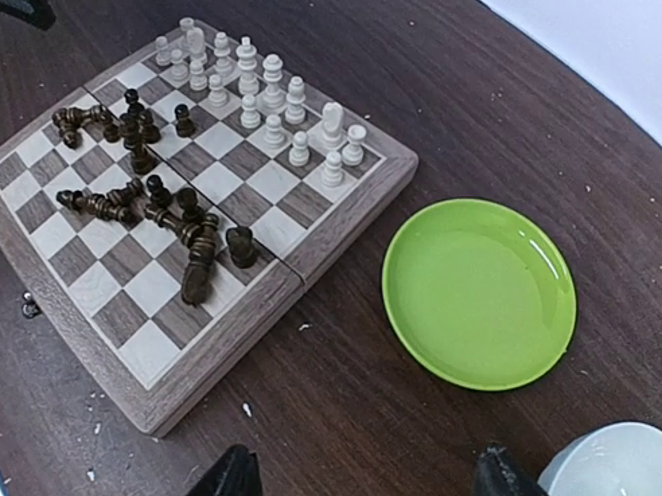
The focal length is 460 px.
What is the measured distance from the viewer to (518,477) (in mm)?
73

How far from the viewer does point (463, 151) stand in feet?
1.303

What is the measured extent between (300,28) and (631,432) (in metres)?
0.487

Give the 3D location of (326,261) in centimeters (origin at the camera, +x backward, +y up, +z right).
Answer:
(-31.2, -0.9, -0.3)

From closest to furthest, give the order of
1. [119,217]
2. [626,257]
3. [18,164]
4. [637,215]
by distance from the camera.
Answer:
[119,217], [18,164], [626,257], [637,215]

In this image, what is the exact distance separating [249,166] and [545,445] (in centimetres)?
29.8

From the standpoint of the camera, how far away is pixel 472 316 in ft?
1.031

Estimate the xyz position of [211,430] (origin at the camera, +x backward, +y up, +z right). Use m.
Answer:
(-0.271, -0.117, -0.077)

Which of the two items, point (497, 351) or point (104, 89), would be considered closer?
point (497, 351)

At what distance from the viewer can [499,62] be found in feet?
1.544

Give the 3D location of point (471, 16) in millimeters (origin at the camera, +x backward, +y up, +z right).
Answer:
(-514, 296, 178)

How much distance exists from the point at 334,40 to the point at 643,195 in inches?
14.61

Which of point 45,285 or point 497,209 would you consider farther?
point 497,209

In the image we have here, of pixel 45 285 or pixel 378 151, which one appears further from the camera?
pixel 378 151

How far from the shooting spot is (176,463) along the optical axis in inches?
10.16

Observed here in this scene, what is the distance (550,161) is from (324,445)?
32.8 cm

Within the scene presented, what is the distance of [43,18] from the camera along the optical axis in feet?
0.692

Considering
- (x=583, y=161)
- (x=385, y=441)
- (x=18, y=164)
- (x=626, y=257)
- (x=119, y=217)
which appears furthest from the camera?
(x=583, y=161)

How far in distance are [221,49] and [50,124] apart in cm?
17.0

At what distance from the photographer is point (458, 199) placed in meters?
0.346

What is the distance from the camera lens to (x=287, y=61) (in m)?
0.438

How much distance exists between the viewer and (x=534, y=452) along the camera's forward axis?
0.898 feet

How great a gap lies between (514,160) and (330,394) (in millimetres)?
270
